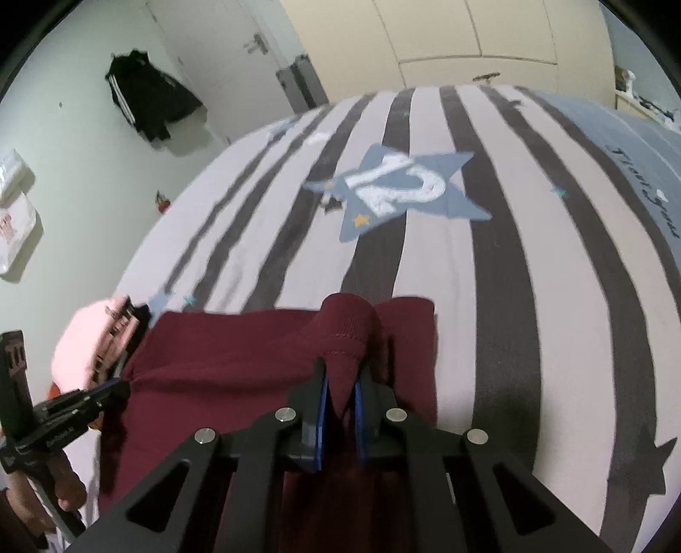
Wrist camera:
From the lens, the spot at <482, 190> is about 21.5 cm away.
The direct distance between the spot at <482, 190> and the spot at <283, 213> works out to 22.8 cm.
The spot at <556, 339> is at a depth of 12.1 cm.
In camera coordinates, the spot at <448, 437> has a depth of 6.7 cm.
The range from the camera to the spot at <283, 213> is 30.6 cm.
